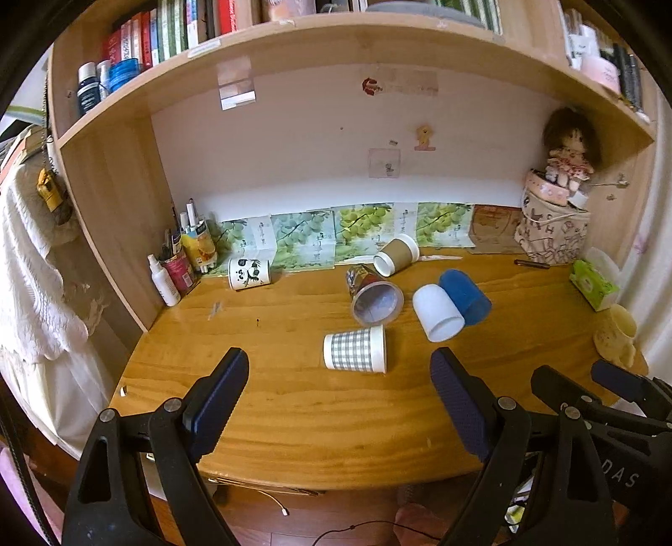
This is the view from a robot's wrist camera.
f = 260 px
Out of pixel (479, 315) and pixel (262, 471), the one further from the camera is pixel (479, 315).
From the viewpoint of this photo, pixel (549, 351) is 34 cm away.
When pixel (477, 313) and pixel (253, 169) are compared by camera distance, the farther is pixel (253, 169).
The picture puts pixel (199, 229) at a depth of 55 cm.
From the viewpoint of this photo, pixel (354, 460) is 27 cm away.
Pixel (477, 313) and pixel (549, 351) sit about 17 cm from each other.
